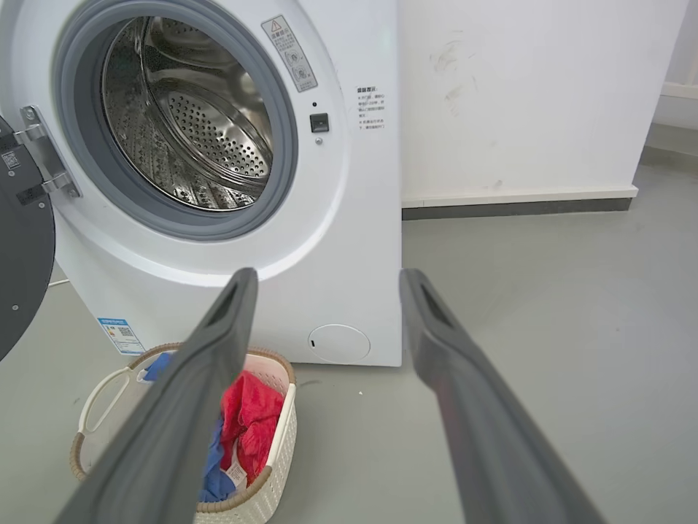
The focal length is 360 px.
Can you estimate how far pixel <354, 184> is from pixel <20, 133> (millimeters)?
Close to 459 mm.
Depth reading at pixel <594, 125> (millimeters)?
It's about 968 mm away.
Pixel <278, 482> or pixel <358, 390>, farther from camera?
The more distant is pixel <358, 390>.
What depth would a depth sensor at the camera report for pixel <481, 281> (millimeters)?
The depth is 908 mm.
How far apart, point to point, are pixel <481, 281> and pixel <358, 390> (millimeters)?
My estimate is 426 mm.
